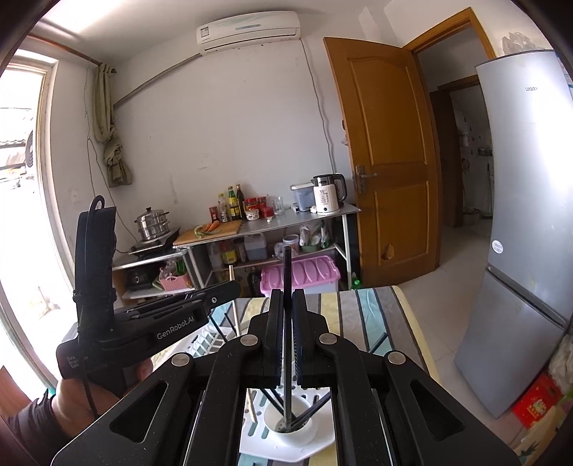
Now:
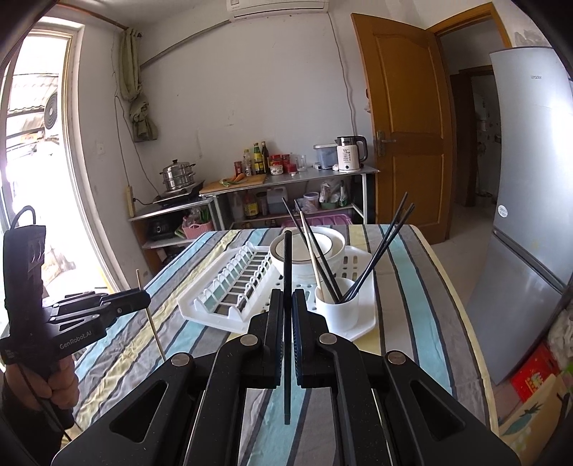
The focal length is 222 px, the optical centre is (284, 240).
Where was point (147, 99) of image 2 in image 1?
[121, 141]
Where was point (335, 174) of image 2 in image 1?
[313, 218]
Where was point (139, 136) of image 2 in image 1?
[114, 181]
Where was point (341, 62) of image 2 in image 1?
[315, 93]
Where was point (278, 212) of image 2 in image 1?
[257, 259]
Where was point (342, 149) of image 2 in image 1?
[319, 190]
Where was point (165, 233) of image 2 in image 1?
[143, 284]
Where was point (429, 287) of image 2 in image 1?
hidden
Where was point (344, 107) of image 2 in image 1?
[320, 141]
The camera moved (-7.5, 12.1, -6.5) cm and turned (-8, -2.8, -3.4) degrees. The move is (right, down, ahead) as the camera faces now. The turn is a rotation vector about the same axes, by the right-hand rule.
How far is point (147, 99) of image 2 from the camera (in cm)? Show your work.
In image 1: (121, 141)
Lens distortion: too large to triangulate
Estimated depth ≈ 140.0 cm
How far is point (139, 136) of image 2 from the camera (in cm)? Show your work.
In image 1: (114, 181)
Lens distortion: too large to triangulate
Estimated depth ≈ 144.8 cm
